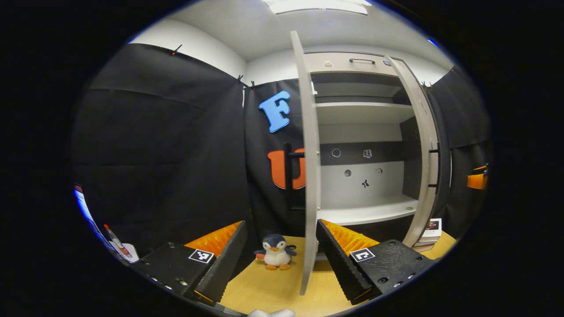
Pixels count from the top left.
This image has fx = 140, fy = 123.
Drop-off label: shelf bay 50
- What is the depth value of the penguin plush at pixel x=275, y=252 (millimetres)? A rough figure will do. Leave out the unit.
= 539
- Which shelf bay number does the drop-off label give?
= The label gives shelf bay 50.
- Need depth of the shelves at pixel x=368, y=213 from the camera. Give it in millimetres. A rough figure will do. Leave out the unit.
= 406
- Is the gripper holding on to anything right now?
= No, its jaws are open and it isn't holding anything.
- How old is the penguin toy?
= I can't tell the penguin toy's age from a photo.
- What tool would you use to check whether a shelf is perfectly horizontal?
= A spirit level
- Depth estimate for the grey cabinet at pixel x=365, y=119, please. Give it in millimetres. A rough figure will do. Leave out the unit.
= 517
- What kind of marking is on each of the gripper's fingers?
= A black-and-white square marker
